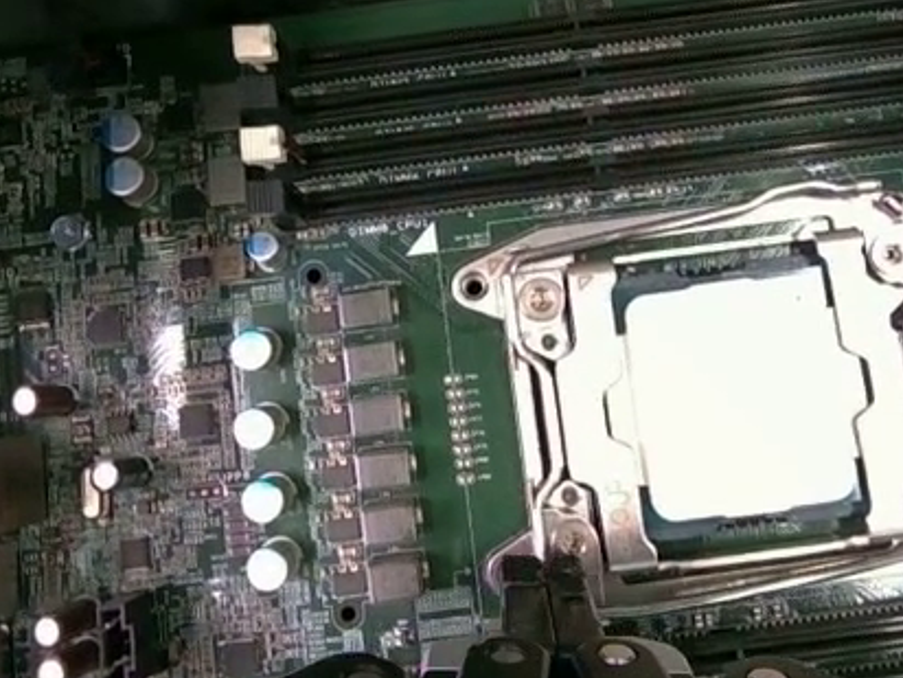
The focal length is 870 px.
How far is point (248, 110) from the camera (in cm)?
16.3
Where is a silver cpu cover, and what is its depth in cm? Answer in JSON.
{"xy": [737, 424], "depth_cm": 16.2}
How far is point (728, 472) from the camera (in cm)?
16.1
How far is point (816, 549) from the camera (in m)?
0.162
